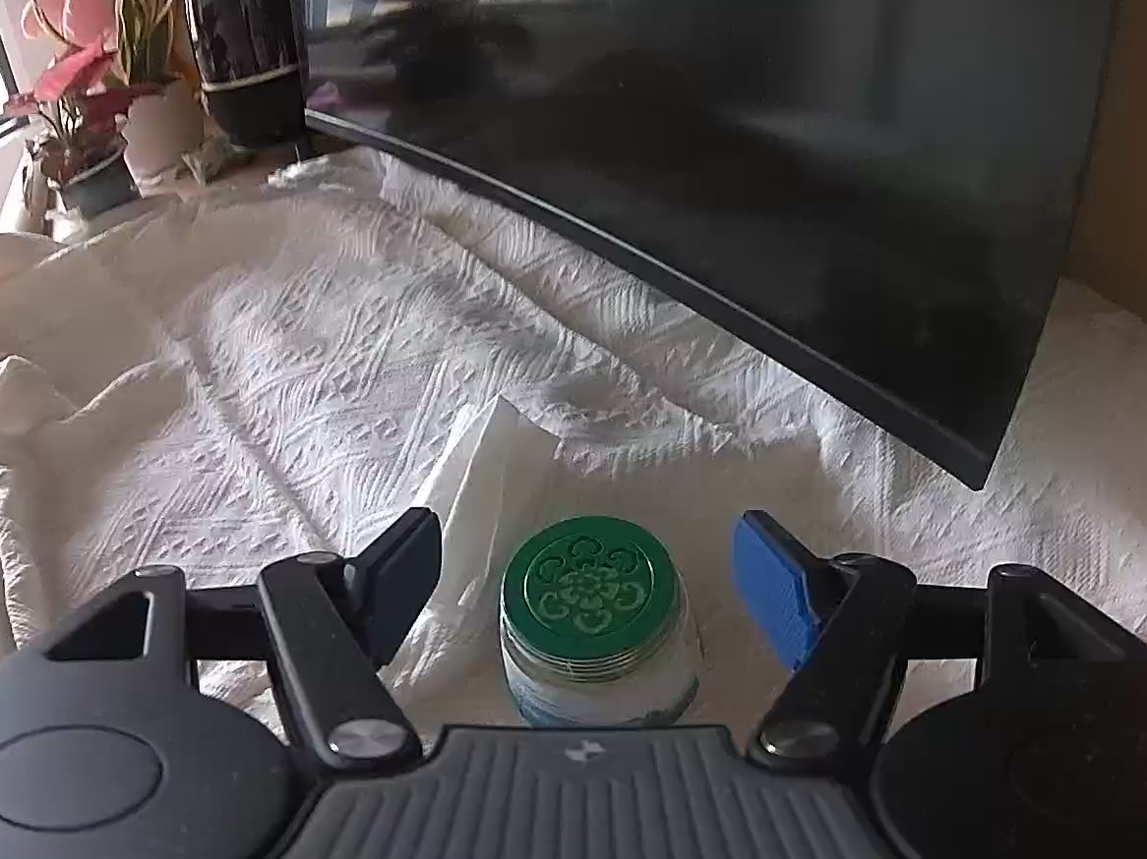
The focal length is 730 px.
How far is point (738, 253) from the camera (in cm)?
34.6
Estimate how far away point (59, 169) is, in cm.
68.2
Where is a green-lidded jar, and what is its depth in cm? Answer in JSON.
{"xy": [599, 633], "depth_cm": 24.9}
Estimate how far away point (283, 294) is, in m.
0.548
